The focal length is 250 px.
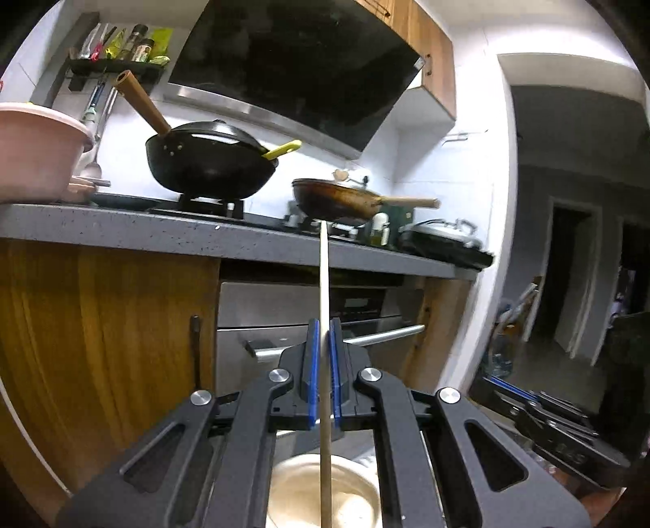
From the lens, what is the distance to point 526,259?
2.491 meters

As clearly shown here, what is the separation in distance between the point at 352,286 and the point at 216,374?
321 millimetres

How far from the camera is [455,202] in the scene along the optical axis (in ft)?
3.460

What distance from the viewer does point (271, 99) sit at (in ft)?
2.512

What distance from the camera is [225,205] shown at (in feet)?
1.958

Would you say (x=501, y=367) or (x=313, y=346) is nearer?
(x=313, y=346)

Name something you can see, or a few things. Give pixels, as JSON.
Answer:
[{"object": "pale chopstick", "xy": [324, 276]}]

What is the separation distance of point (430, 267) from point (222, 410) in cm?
67.6

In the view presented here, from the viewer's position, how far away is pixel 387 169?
1.315m

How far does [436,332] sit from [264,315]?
70.4cm

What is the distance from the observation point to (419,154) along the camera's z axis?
4.011 feet

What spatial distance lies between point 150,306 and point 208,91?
76.9cm

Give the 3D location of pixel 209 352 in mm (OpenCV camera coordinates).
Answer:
(-178, 137, 351)

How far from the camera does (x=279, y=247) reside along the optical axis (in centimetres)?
36.5

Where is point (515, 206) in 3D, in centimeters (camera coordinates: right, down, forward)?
(99.2, -30.8, 97.5)

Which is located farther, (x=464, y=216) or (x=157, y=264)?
(x=464, y=216)

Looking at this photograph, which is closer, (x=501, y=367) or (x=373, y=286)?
(x=373, y=286)

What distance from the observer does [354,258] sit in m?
0.461
